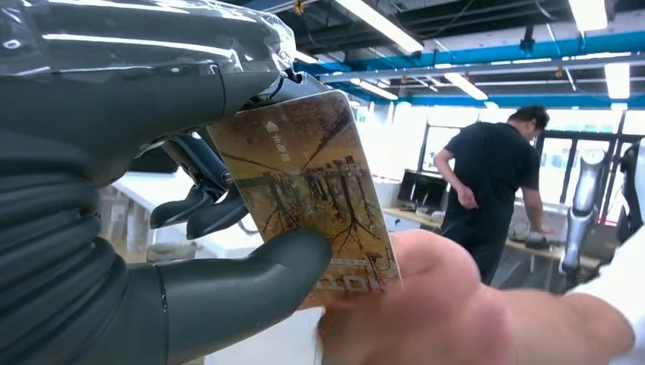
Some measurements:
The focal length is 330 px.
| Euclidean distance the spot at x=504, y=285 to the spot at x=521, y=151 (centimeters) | 105.7 |
